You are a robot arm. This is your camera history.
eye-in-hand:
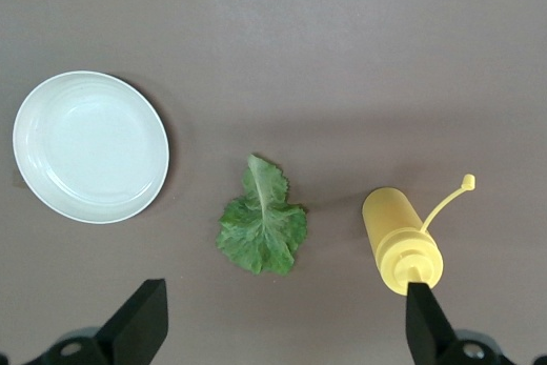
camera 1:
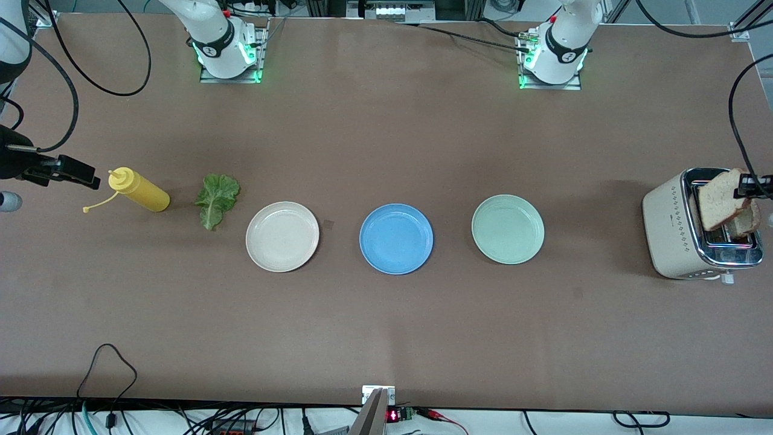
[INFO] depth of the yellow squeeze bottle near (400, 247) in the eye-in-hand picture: 390mm.
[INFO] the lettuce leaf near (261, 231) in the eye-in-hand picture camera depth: 542mm.
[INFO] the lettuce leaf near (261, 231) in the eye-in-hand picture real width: 111mm.
